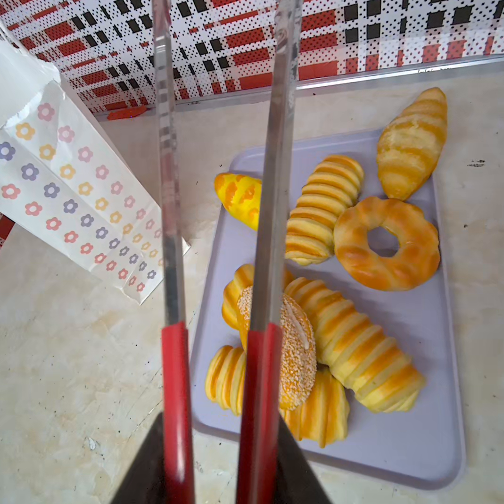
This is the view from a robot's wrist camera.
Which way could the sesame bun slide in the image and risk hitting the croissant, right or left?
right

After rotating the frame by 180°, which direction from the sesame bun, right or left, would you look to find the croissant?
left

